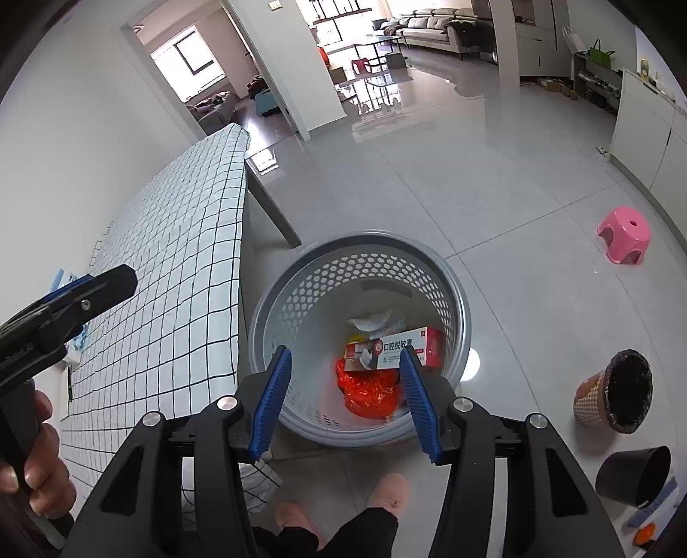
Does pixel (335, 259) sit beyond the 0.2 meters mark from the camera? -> Yes.
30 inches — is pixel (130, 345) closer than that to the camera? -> Yes.
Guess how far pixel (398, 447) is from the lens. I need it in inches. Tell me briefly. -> Pixel (398, 447) appears at a camera distance of 31.5 inches.
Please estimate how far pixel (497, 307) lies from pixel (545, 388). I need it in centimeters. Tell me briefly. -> Pixel (497, 307) and pixel (545, 388) are 38.5 centimeters apart.
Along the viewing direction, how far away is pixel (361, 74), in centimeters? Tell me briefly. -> Seen from the camera, pixel (361, 74) lies at a depth of 296.5 centimeters.
